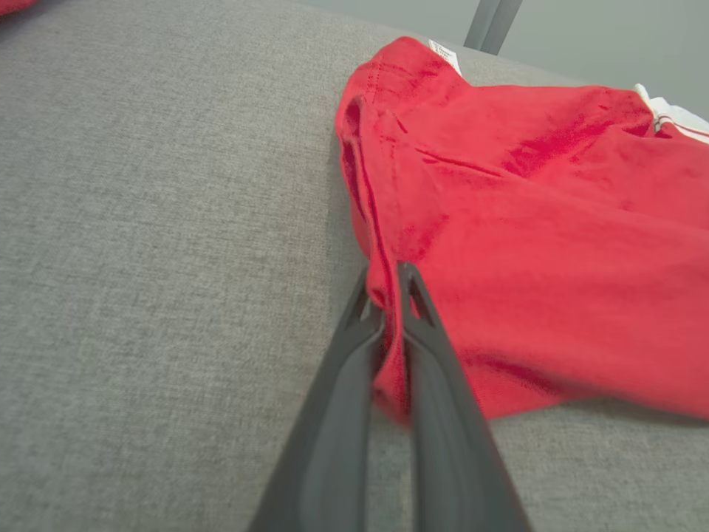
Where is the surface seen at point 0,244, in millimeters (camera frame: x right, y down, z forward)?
(-114, -7, 118)

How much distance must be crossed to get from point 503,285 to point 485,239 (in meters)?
0.024

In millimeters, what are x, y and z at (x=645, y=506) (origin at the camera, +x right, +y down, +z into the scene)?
(93, 77, 107)

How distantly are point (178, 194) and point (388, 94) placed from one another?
120 millimetres

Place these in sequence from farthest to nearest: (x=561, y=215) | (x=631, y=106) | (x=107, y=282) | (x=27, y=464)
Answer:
(x=631, y=106)
(x=561, y=215)
(x=107, y=282)
(x=27, y=464)

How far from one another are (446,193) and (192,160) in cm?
11.0

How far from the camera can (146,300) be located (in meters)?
0.116

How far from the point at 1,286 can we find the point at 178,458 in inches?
3.01

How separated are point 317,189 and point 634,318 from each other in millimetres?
140

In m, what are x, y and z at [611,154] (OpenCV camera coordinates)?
(0.148, -0.064, 0.194)

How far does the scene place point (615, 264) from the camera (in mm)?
147

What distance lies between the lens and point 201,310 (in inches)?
4.63

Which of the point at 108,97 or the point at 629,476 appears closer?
the point at 629,476

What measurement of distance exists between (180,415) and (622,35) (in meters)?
0.779

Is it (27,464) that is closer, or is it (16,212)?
(27,464)

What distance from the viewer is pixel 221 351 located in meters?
0.112

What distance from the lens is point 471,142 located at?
0.186 metres

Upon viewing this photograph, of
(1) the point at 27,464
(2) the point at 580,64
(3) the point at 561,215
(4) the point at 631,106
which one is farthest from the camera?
(2) the point at 580,64

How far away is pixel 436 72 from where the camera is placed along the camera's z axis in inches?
8.32

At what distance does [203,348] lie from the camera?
112 millimetres

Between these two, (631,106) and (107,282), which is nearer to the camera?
(107,282)

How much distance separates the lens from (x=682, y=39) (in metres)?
0.530

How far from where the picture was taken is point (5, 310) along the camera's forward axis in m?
0.108
